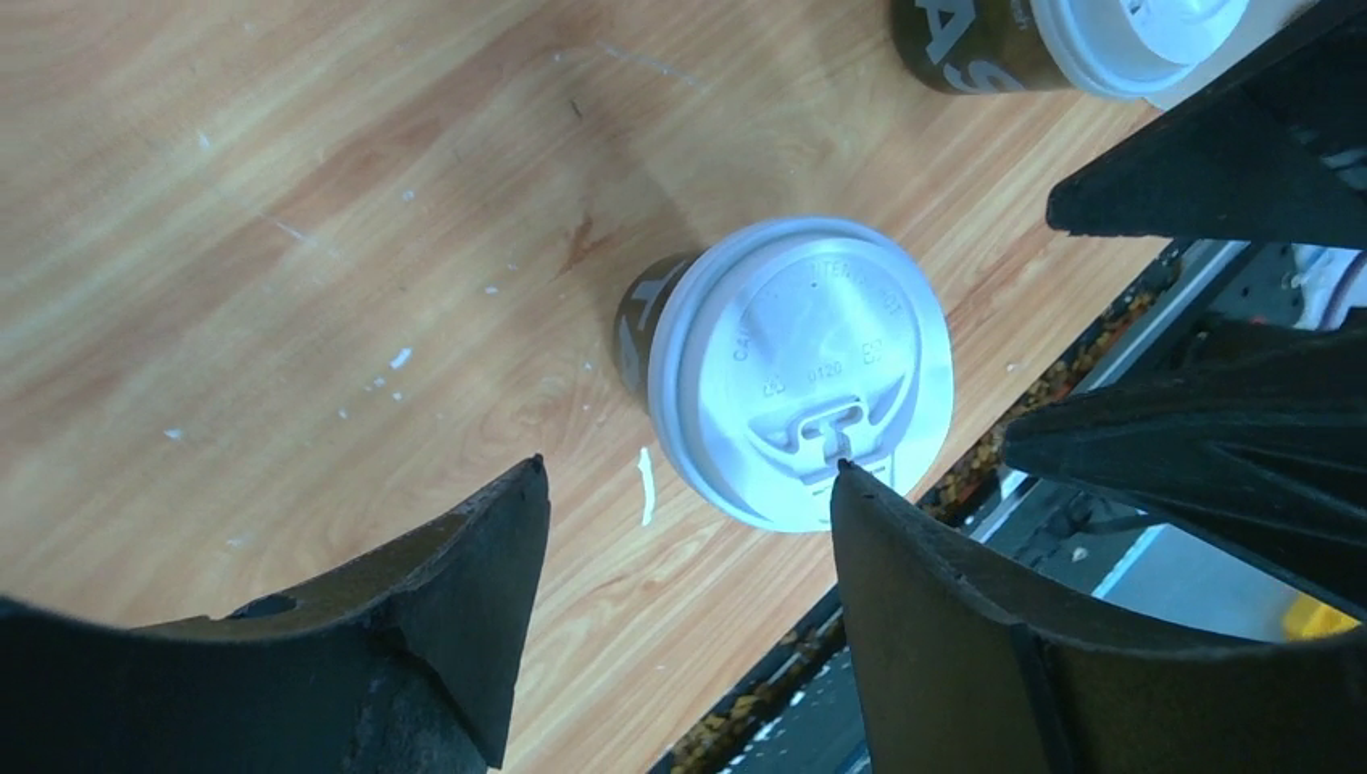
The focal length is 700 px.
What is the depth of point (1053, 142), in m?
0.339
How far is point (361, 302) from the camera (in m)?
0.229
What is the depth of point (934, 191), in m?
0.315
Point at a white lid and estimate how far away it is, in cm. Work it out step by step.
Position in the image: (800, 347)
Endpoints: (800, 218), (800, 531)
Size in pixels = 531 − 218 = 313 px
Actual size ≈ 8.1 cm
Depth = focal length × actual size ÷ size in pixels = 700 × 8.1 ÷ 313 = 18.1 cm
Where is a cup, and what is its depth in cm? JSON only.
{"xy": [1117, 49], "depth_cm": 20.7}
